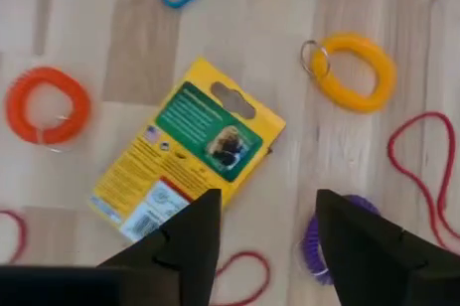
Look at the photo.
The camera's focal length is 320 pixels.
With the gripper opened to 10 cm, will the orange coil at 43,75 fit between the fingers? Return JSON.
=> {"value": true}
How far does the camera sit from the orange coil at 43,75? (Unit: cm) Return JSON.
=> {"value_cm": 21.3}
